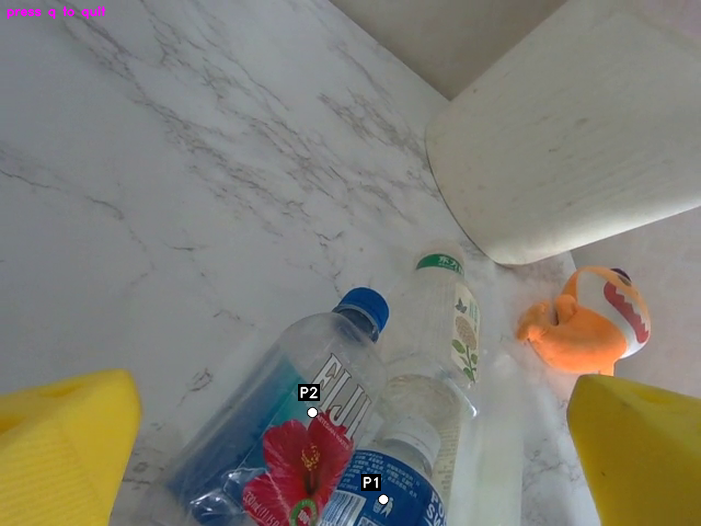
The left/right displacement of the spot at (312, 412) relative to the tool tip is 1.7 cm to the left.
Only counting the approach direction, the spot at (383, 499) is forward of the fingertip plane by 4.1 cm.
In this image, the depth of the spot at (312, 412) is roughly 18.2 cm.
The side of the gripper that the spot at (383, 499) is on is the right.
